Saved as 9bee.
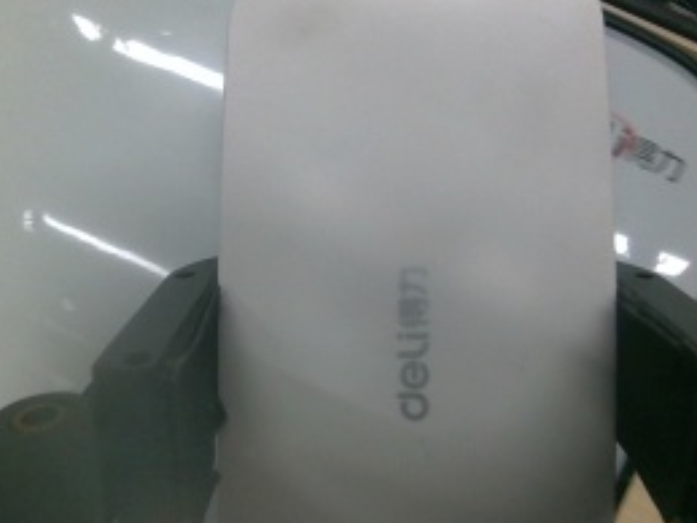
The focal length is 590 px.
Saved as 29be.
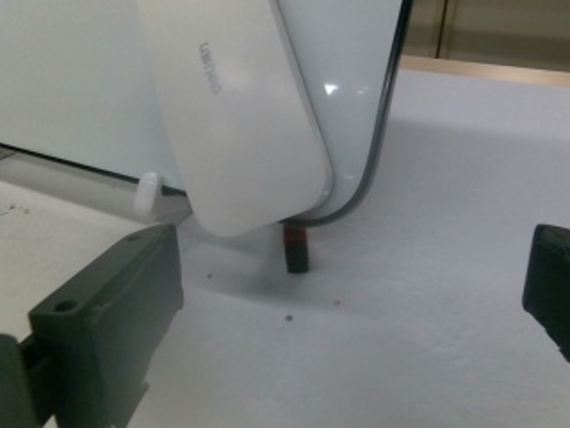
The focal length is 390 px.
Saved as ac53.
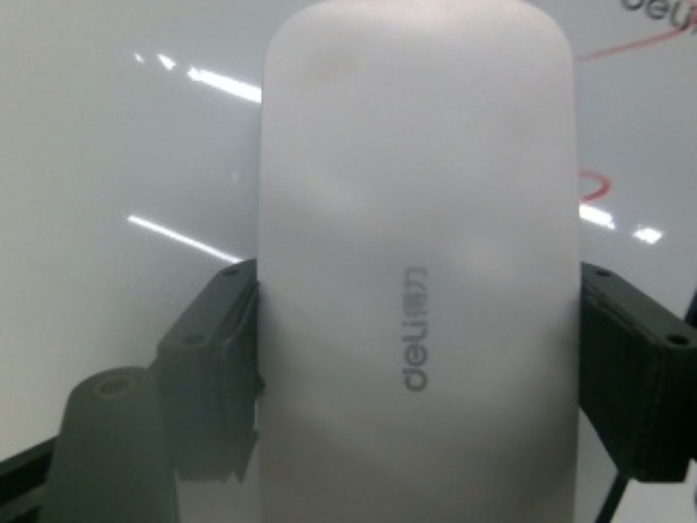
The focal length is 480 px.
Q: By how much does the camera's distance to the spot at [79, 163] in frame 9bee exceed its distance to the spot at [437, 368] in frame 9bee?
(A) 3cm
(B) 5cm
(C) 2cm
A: B
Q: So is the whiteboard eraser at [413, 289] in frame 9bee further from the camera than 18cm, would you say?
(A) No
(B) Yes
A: A
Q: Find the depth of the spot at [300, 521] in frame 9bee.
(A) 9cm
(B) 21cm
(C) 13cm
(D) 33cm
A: A
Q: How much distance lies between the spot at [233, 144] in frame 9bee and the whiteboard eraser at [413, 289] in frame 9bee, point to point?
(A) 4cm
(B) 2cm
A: A
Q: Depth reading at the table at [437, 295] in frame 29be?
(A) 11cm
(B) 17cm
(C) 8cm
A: B
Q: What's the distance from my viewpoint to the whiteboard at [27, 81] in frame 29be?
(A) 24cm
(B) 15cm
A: A
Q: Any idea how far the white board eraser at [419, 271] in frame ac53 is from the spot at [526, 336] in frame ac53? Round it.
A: 2cm
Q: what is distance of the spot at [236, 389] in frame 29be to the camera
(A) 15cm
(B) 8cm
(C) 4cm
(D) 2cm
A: A
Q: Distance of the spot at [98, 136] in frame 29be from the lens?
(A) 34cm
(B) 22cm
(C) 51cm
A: B
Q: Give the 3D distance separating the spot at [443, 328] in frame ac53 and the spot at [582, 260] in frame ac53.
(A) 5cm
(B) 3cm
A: A
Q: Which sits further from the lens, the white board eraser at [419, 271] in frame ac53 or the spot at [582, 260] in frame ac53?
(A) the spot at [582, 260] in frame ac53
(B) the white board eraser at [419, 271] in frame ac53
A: A
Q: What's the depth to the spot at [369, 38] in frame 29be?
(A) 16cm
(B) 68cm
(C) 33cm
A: A
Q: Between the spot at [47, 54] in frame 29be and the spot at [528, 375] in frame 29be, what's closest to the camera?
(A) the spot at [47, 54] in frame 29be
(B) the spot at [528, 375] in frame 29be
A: B
